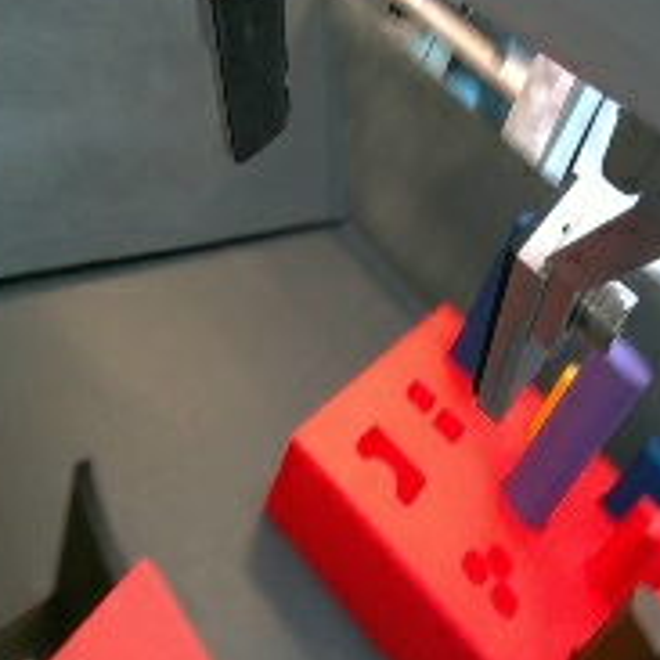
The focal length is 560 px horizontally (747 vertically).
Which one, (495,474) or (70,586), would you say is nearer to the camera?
(70,586)

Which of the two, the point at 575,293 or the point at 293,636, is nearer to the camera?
the point at 575,293

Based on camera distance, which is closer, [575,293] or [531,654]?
[575,293]

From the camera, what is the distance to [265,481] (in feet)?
1.166

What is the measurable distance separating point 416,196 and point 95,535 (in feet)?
1.481

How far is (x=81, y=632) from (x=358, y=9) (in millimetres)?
560

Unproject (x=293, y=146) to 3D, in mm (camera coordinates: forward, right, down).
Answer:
(574, -36, -139)

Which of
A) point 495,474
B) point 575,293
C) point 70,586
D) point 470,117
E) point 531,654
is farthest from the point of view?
point 470,117

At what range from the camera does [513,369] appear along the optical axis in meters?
0.110

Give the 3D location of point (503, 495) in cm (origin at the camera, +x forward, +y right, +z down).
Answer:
(36.6, 11.4, 8.2)

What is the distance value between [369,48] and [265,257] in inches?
9.01

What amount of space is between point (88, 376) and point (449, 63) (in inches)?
72.94

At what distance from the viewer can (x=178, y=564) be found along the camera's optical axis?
0.295 metres

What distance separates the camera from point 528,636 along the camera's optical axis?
299 mm

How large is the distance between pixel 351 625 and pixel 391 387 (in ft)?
0.402

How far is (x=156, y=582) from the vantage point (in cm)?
19.8

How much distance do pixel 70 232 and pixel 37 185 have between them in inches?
1.17

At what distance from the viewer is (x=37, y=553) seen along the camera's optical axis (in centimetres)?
26.7

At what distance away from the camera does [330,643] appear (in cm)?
30.5

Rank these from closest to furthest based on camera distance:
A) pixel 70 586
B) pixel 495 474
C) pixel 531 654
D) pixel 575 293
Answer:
pixel 575 293 < pixel 70 586 < pixel 531 654 < pixel 495 474

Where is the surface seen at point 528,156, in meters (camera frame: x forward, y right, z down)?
(0.542, 0.192, -0.125)

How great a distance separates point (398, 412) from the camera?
0.372m

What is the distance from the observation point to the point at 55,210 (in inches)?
15.07
